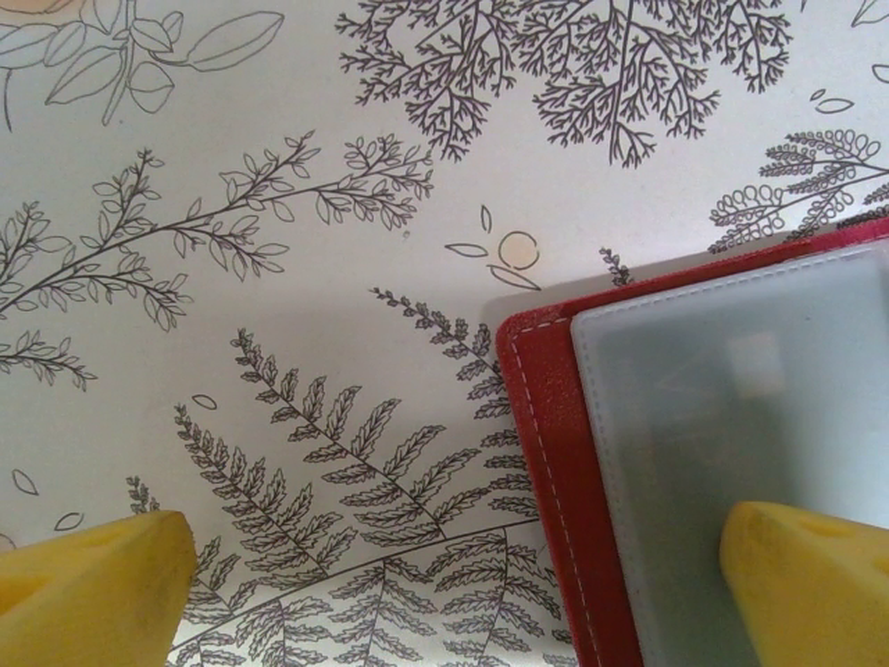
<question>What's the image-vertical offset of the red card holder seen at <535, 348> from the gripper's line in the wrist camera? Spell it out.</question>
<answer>three centimetres up</answer>
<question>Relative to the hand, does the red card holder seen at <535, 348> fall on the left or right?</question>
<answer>right</answer>
